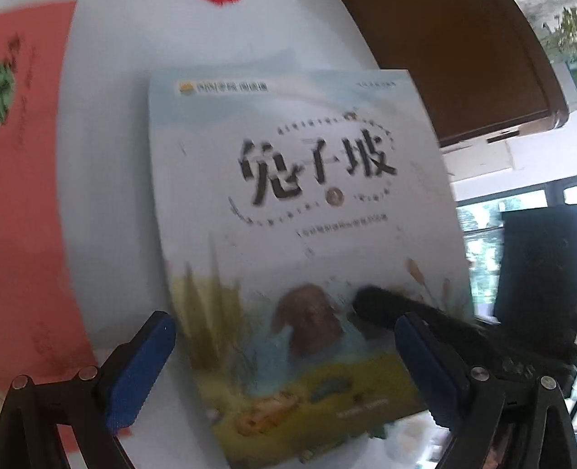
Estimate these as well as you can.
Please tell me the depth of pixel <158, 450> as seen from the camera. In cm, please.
~8.4cm

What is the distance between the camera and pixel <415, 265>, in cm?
~14.0cm

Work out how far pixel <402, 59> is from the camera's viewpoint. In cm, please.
~31.5cm

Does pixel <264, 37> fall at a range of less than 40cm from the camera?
Yes

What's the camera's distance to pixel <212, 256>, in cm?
~11.1cm

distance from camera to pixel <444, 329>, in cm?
~11.4cm

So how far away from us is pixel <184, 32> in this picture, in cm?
~12.7cm

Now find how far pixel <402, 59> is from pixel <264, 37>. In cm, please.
~24.9cm

